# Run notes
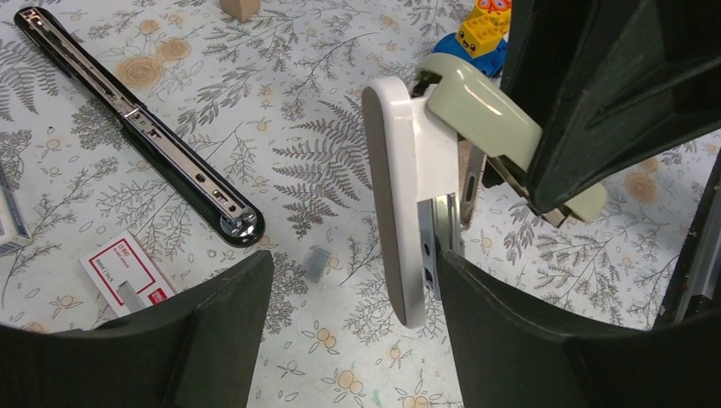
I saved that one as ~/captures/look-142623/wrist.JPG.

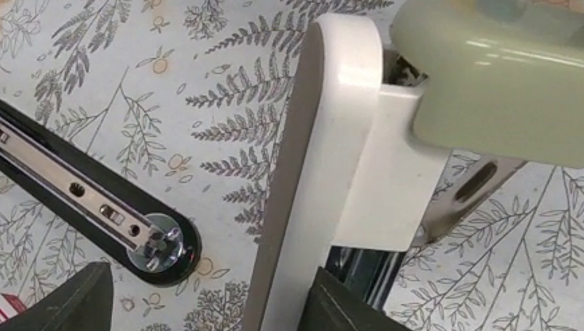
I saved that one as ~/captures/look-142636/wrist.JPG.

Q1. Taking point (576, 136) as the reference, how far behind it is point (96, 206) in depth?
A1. Looks like 153 mm.

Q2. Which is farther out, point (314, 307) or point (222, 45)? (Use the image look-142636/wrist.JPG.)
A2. I'd go with point (222, 45).

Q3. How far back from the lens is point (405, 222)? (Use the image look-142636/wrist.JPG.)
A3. I'd estimate 116 mm.

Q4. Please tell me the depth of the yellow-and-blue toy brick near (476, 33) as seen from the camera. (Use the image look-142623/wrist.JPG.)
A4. 362 mm or so.

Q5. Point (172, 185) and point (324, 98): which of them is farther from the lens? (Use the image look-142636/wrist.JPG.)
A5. Point (172, 185), I'd say.

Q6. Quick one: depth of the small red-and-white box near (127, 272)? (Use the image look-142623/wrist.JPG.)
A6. Depth: 261 mm.

